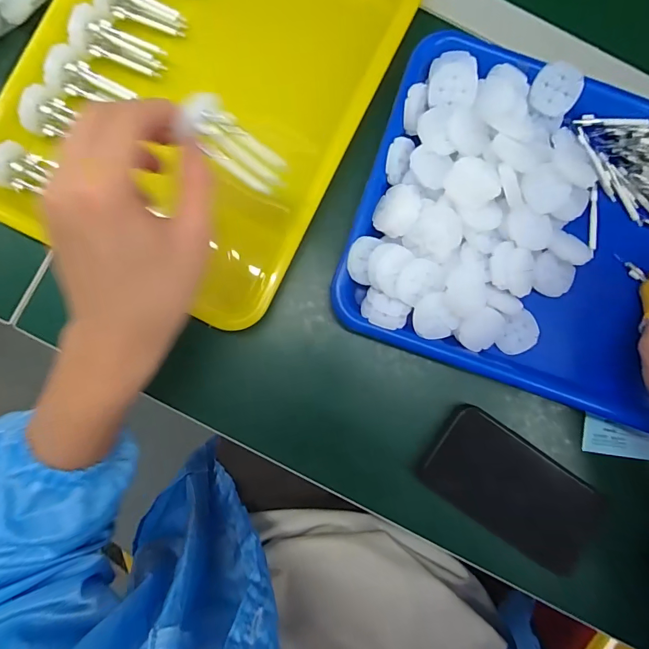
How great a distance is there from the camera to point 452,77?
31.8 centimetres

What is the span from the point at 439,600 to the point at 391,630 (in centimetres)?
5.0

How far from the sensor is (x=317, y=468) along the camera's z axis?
343 mm

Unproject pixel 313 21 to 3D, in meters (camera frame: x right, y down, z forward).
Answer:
(-0.009, -0.254, 0.349)

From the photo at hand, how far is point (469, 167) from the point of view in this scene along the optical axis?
0.305 meters

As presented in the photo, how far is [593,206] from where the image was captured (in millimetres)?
342

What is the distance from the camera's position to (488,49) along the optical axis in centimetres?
32.8

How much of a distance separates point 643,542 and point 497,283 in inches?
9.33

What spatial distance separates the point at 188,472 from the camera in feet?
1.605

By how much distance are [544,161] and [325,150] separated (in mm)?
164

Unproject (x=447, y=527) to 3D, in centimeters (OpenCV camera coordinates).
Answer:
(9.8, 16.1, 33.1)

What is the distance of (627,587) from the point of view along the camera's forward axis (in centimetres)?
31.9

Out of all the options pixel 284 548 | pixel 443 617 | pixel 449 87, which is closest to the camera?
pixel 449 87

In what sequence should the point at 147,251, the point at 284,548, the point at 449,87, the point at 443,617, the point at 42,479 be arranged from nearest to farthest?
1. the point at 147,251
2. the point at 42,479
3. the point at 449,87
4. the point at 443,617
5. the point at 284,548

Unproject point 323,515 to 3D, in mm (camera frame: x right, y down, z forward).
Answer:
(-1, 200, 437)

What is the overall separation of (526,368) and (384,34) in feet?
0.947

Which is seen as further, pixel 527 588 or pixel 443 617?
pixel 443 617

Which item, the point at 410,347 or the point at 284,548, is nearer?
the point at 410,347

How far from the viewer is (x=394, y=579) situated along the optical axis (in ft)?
1.263

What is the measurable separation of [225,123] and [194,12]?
0.173 meters

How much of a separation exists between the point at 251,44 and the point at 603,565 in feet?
1.649

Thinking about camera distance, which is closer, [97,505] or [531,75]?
[97,505]

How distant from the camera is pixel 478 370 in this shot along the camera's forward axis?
0.315 m
